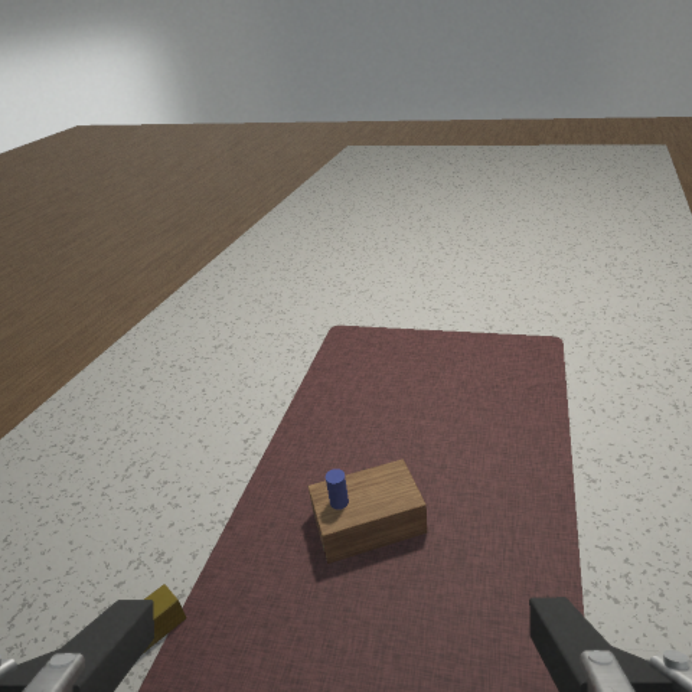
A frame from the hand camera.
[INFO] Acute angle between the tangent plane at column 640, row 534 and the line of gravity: 90 deg
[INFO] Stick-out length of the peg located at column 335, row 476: 30 mm
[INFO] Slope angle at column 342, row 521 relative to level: 2 deg
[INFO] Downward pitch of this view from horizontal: 33 deg
